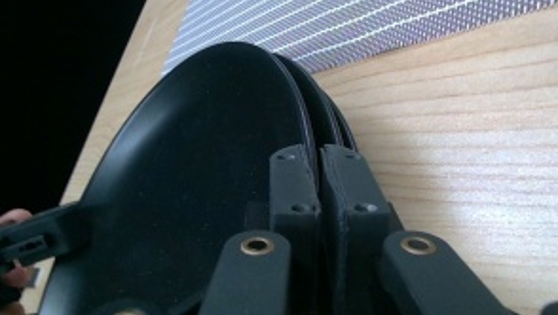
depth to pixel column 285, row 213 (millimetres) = 76
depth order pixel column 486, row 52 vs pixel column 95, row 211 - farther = pixel column 95, row 211
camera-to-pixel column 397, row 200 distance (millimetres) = 148
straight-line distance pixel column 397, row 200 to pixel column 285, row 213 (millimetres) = 83
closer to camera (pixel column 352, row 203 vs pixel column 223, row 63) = pixel column 352, row 203
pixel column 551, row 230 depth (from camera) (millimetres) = 109
